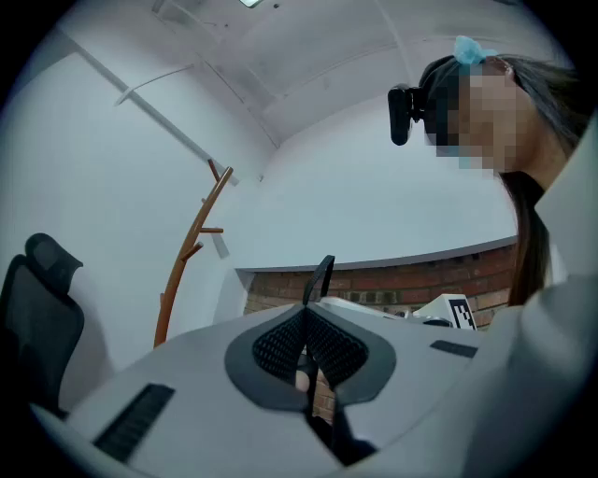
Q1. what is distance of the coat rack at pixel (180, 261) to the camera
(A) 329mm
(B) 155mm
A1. A

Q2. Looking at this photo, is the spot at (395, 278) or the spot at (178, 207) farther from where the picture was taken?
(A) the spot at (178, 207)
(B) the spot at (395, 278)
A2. A

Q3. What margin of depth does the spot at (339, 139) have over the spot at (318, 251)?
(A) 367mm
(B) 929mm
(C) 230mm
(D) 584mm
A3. A

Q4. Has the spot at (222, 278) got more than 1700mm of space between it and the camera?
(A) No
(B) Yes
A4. A

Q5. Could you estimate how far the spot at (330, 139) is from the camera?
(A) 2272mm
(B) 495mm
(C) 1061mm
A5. C

